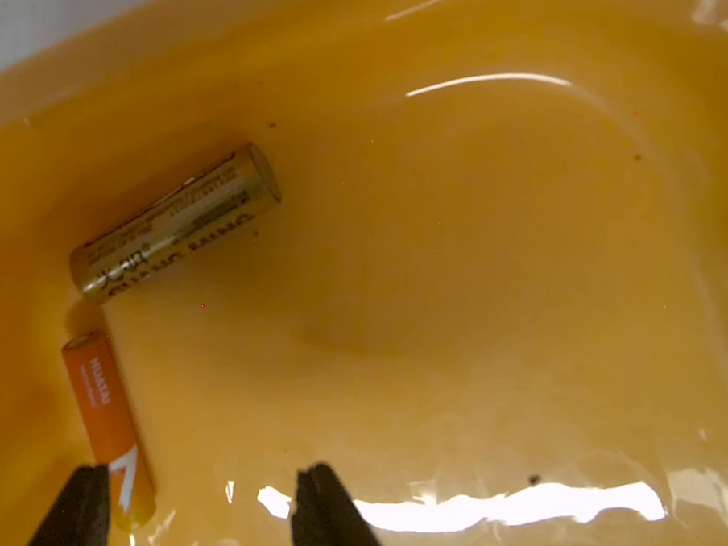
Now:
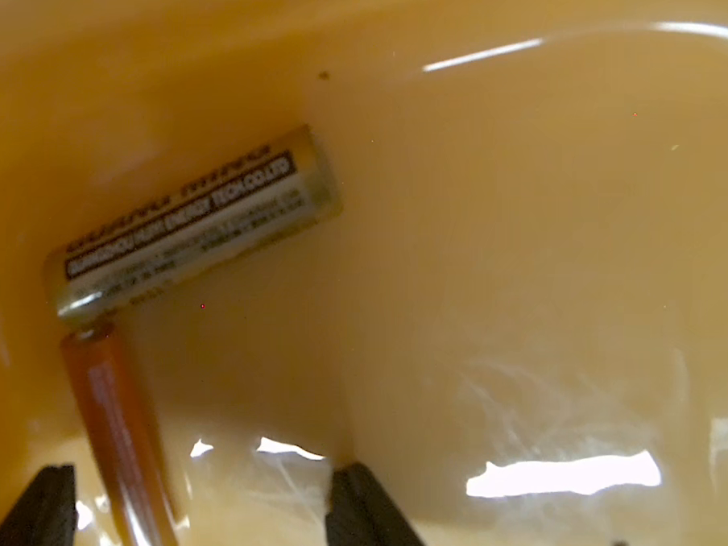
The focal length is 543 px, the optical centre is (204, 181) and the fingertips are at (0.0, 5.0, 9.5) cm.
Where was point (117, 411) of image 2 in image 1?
[103, 396]
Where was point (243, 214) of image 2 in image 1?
[207, 212]
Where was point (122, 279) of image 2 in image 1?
[122, 265]
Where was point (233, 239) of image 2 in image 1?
[199, 230]
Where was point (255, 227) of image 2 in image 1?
[215, 220]
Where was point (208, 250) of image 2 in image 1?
[181, 240]
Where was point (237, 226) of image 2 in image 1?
[202, 221]
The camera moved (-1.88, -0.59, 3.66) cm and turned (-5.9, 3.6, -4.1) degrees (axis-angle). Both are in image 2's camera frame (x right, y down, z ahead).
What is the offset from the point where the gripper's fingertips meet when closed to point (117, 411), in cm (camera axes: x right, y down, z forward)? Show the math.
Match in image 1: (103, 396)
Lens distortion: small
Corrected for the turn = (103, 396) rotated by (5.9, -3.6, 4.1) degrees = (58, 328)
Parallax in y = 328 - 411 = -83 px
Pixels from centre = 328 - 181 = 147 px
Depth = (focal length · move down - pixels from centre · move ahead) / parallax = (543 · (-0.59) - 147 · 3.66) / (-83) = (-320.37 - 538.02) / (-83) = -858.39 / (-83) = 10.3 cm
Right of the camera ≈ -1.7 cm
Down from the camera ≈ 4.1 cm
From the fingertips = (right, down, depth) - fingertips = (-1.7, 4.1, 10.3) - (0.0, 5.0, 9.5) = (-1.7, -0.9, 0.8) cm
Is that point where the fingertips would close? maybe
